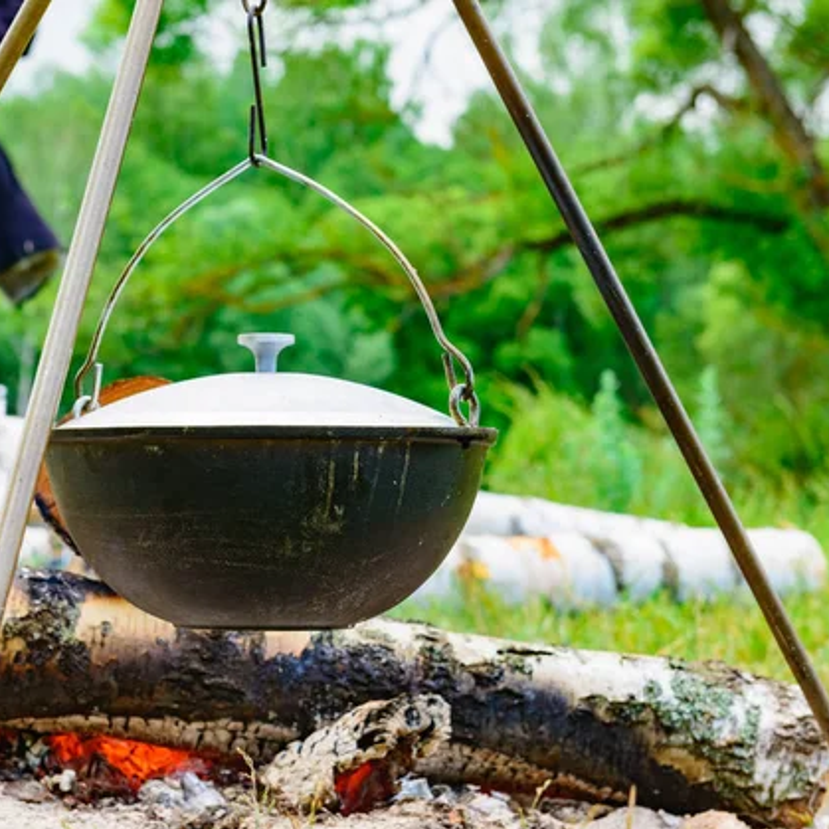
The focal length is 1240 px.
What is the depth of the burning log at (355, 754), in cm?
195.2
